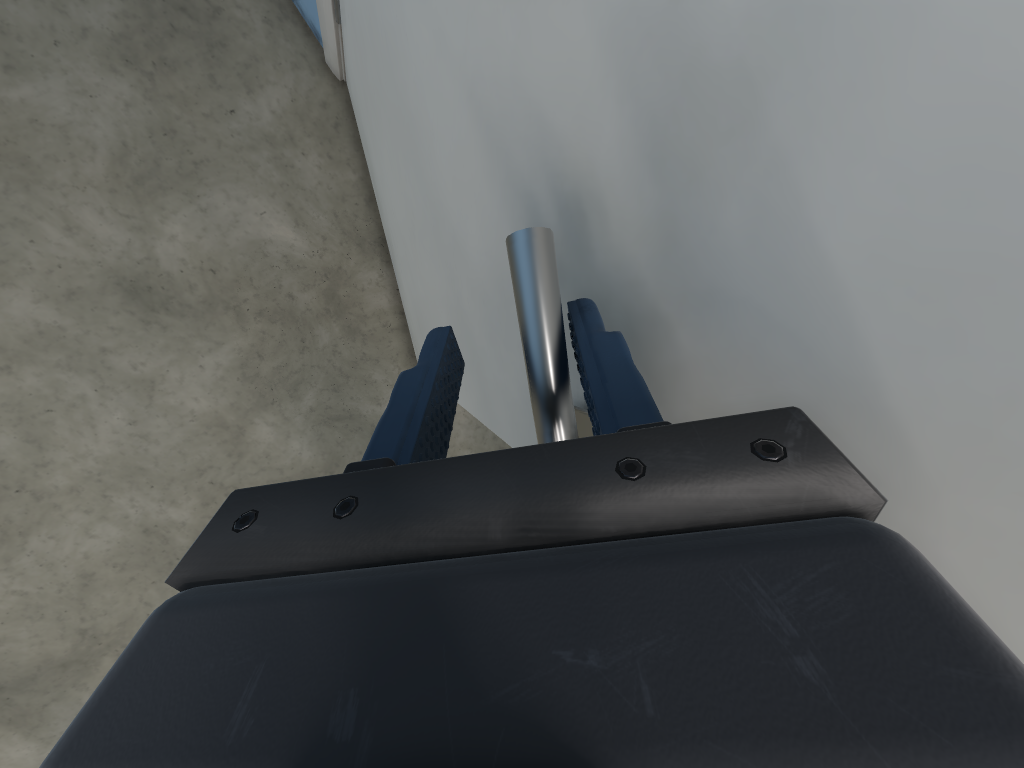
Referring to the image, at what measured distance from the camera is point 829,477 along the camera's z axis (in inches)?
1.98

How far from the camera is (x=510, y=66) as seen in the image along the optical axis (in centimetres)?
20.7

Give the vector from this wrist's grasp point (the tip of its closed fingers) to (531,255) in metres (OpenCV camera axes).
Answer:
(0.006, -0.022, -0.031)

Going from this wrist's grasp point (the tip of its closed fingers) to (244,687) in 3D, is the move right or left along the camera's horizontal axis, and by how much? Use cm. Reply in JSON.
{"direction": "left", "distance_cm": 3.4}

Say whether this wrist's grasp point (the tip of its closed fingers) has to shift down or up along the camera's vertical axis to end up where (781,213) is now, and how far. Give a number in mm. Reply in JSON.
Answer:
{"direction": "up", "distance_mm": 26}

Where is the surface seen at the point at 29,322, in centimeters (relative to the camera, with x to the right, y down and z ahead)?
(-105.8, -13.5, 79.7)

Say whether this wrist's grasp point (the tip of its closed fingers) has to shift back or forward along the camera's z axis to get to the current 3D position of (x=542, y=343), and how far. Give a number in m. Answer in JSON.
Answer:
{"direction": "back", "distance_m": 0.029}

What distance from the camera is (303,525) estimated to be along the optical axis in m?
0.065

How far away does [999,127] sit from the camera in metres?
0.065

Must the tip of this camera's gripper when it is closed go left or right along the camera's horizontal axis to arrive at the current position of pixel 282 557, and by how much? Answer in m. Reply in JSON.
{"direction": "left", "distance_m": 0.038}

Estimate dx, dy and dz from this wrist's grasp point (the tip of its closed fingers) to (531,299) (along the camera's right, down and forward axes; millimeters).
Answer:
(6, -8, -29)

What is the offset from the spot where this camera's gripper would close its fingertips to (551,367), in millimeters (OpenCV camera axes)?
(13, 15, -28)

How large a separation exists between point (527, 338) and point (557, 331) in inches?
0.41

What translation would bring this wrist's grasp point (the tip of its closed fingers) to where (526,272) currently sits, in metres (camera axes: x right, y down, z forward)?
(0.004, -0.017, -0.030)

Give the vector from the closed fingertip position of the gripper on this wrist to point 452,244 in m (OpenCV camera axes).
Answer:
(-0.068, -0.138, 0.261)

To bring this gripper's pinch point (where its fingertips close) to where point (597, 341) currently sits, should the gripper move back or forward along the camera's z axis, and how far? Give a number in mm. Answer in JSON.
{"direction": "back", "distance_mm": 39}

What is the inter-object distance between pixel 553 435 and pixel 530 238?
0.067m

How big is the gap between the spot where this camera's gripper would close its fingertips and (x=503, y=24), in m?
0.187

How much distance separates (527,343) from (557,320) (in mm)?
13

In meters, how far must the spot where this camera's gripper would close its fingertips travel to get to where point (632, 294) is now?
0.058
